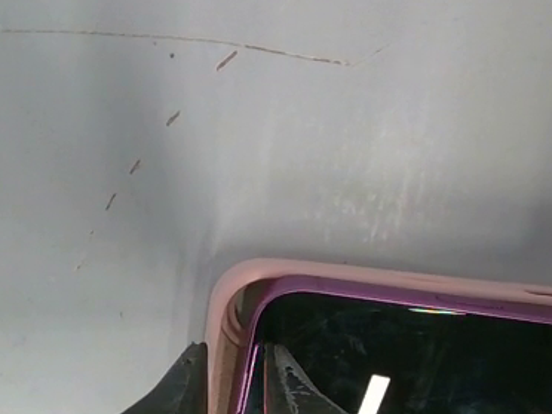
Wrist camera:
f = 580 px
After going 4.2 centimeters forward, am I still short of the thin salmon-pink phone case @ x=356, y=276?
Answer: no
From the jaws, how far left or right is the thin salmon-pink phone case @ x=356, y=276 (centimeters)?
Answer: Maybe 3.4 centimeters to the right.
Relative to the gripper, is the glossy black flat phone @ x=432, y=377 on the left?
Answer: no
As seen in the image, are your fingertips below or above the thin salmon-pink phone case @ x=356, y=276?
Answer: The fingertips appear below the thin salmon-pink phone case @ x=356, y=276 in the image.
